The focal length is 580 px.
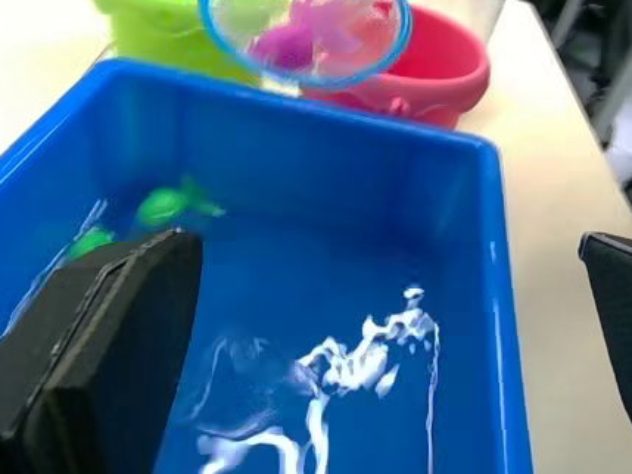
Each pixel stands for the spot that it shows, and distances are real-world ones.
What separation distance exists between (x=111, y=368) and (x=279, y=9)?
0.690 feet

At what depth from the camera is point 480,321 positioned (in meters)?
0.186

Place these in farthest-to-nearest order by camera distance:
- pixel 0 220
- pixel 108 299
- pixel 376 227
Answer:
pixel 376 227, pixel 0 220, pixel 108 299

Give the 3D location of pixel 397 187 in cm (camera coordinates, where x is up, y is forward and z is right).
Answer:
(2.3, 26.9, 3.8)

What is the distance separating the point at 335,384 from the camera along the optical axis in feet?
0.730

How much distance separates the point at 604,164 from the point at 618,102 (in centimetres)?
97.2

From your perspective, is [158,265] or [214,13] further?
[214,13]

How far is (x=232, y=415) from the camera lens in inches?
8.19

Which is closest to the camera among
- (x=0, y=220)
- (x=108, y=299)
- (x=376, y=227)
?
(x=108, y=299)

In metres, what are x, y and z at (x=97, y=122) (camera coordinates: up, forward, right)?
(0.049, 0.254, -0.092)

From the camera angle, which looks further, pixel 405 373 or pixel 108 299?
pixel 405 373

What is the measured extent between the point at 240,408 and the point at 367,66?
147mm

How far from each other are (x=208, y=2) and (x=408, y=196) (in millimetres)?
122

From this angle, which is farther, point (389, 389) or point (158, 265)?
point (389, 389)

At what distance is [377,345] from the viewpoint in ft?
0.788

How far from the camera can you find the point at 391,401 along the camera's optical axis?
22.0cm

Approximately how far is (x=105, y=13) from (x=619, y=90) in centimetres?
120.6

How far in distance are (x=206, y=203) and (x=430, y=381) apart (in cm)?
13.9

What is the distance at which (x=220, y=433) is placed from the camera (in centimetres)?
20.2

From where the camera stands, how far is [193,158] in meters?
0.280

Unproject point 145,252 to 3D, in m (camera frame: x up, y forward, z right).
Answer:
(-0.002, 0.078, -0.022)

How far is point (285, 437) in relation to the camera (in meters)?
0.204

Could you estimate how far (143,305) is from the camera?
7.2 centimetres
